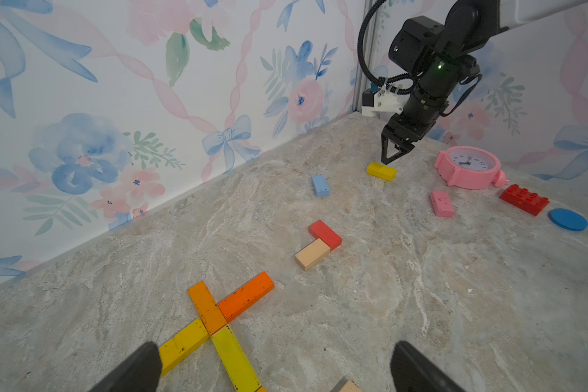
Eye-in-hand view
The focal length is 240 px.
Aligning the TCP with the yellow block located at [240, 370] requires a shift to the left.
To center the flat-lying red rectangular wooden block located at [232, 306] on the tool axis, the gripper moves 6.8 centimetres left and 19.7 centimetres down.
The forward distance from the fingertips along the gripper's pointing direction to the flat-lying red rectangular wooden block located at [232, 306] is 20.6 centimetres.
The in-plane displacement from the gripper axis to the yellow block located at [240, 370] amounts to 4.7 centimetres left and 21.9 centimetres down.
